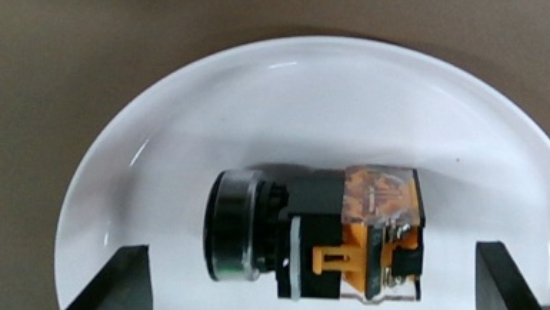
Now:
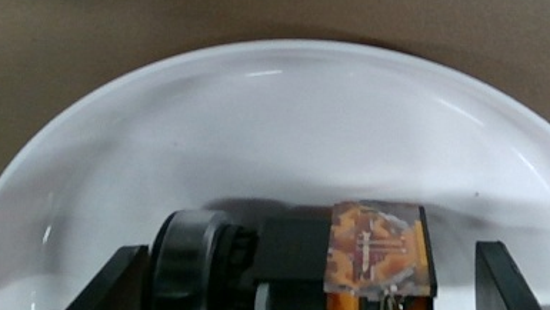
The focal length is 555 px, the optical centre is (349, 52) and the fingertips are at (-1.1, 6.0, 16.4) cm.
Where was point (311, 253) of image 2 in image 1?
[331, 198]
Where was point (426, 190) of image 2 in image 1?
[418, 156]
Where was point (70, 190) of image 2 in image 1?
[139, 157]
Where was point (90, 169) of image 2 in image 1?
[155, 140]
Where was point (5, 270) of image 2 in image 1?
[89, 217]
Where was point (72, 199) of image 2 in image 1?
[140, 164]
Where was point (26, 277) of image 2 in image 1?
[103, 223]
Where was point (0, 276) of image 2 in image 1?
[86, 221]
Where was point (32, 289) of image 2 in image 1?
[106, 232]
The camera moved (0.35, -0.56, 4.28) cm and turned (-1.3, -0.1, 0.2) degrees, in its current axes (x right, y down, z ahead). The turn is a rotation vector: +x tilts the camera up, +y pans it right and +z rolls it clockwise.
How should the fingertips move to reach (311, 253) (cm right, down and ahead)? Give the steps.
Match in image 1: (331, 198)
Lens distortion: small
Without the rotation = (331, 198) rotated by (1.3, 0.1, -0.2) degrees = (333, 185)
Disparity in y = 185 - 253 = -68 px
Pixels from centre = 185 - 52 = 133 px
Depth = (focal length * move down - pixels from centre * move ahead) / disparity = (555 * (-0.56) - 133 * 4.28) / (-68) = (-310.8 - 569.24) / (-68) = -880.04 / (-68) = 12.9 cm
Right of the camera = (x - centre x) * depth / focal length = (311 - 349) * 12.9 / 555 = -0.9 cm
Down from the camera = (y - centre y) * depth / focal length = (253 - 52) * 12.9 / 555 = 4.7 cm
Offset = (right, down, depth) - fingertips = (-0.9, 4.7, 12.9) - (-1.1, 6.0, 16.4) = (0.2, -1.3, -3.5) cm
Between the fingers? maybe
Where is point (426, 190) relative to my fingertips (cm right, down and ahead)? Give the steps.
Match in image 1: (418, 156)
Lens distortion: small
Without the rotation = (418, 156) rotated by (1.3, 0.1, -0.2) degrees = (419, 143)
Disparity in y = 143 - 190 = -47 px
Pixels from centre = 143 - 52 = 91 px
Depth = (focal length * move down - pixels from centre * move ahead) / disparity = (555 * (-0.56) - 91 * 4.28) / (-47) = (-310.8 - 389.48) / (-47) = -700.28 / (-47) = 14.9 cm
Right of the camera = (x - centre x) * depth / focal length = (426 - 349) * 14.9 / 555 = 2.1 cm
Down from the camera = (y - centre y) * depth / focal length = (190 - 52) * 14.9 / 555 = 3.7 cm
Offset = (right, down, depth) - fingertips = (2.1, 3.7, 14.9) - (-1.1, 6.0, 16.4) = (3.2, -2.3, -1.5) cm
Between the fingers? no
